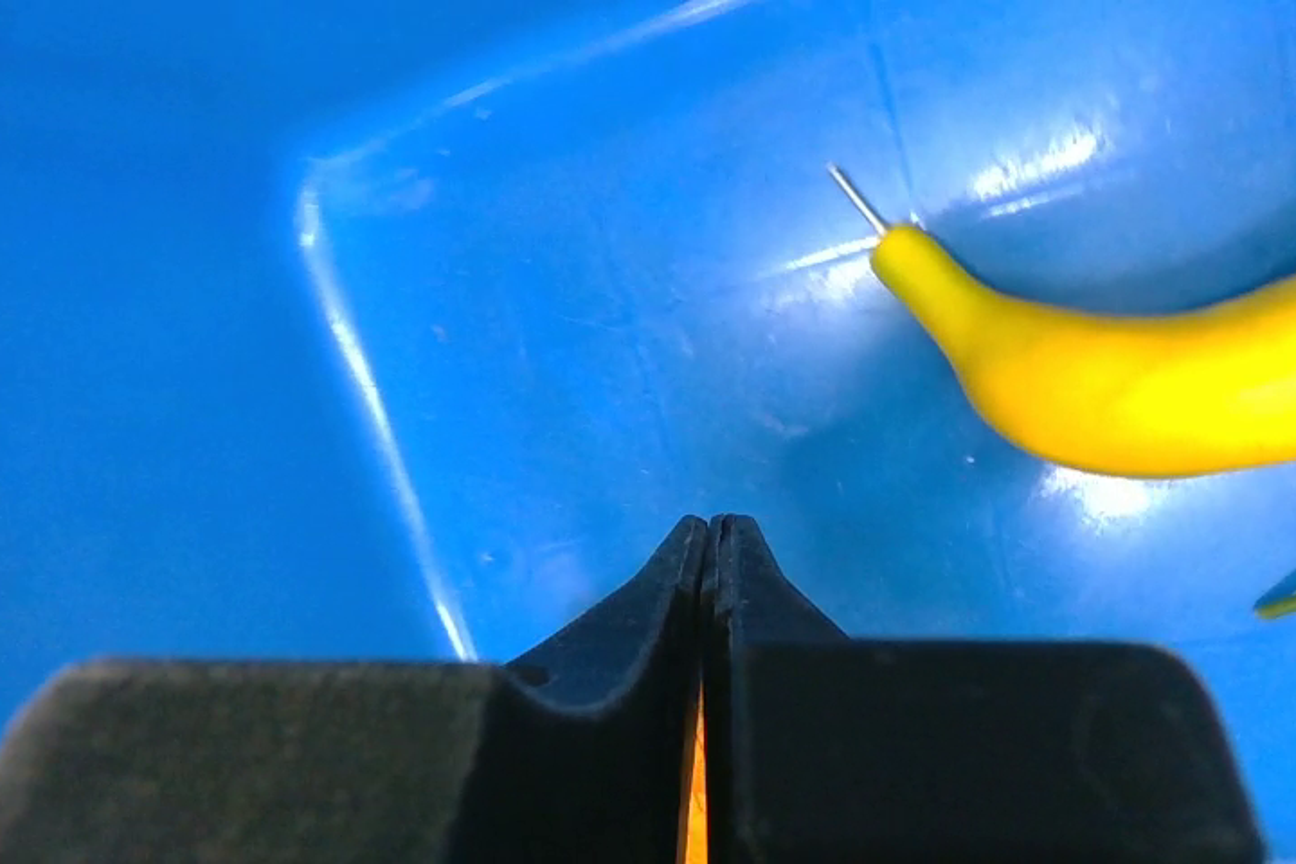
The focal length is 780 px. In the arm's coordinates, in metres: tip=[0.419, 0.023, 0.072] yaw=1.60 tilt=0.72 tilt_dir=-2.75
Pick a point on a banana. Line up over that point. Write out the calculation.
Banana: at (1251, 382)
Where the gripper would land: (774, 465)
Offset right in the picture: about 0.093 m
Offset up in the picture: about 0.030 m
Picture right, in the arm's axes = (cos(yaw), sin(yaw)) = (cos(1.60), sin(1.60)) = (-0.029, 1.000)
Picture up, in the arm's axes = (-sin(yaw), cos(yaw)) = (-1.000, -0.029)
Move = offset right * picture right + offset up * picture up = 0.093 * (-0.029, 1.000) + 0.030 * (-1.000, -0.029) = (-0.033, 0.092) m
Target = tip + move = (0.419, 0.023) + (-0.033, 0.092) = (0.386, 0.115) m
Distance to move = sqrt((-0.033)^2 + 0.092^2) = 0.098 m
Already lined up (within 0.02 m)? 0.098 >= 0.02, so no
